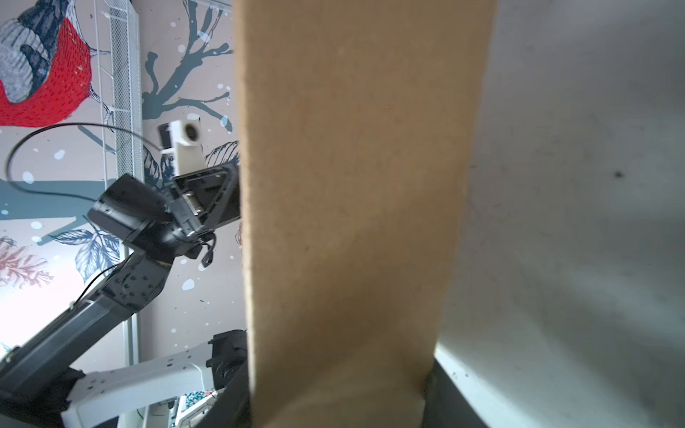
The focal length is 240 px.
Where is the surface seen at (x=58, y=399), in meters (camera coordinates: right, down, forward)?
(-0.409, 0.256, 0.347)

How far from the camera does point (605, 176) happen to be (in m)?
0.086

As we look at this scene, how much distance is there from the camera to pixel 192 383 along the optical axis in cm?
41.4

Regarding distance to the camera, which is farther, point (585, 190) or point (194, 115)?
point (194, 115)

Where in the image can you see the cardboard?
[352, 186]

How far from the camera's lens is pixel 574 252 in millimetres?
94

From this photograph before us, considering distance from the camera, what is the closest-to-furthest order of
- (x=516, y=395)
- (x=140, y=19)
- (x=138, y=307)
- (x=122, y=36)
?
(x=516, y=395)
(x=138, y=307)
(x=122, y=36)
(x=140, y=19)

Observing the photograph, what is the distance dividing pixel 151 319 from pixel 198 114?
0.562 meters

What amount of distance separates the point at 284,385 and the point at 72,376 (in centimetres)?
55.0

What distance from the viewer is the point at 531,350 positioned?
10.8cm

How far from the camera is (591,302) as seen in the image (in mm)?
90

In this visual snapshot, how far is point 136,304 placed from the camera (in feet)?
1.117

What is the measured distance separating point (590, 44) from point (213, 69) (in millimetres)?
785

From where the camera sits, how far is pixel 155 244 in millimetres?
339

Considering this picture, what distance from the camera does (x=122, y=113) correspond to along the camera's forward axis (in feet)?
1.893

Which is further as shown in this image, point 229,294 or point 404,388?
point 229,294

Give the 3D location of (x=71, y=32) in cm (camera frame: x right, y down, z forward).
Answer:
(-60.9, -37.5, 54.2)

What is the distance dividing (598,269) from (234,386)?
0.129 meters
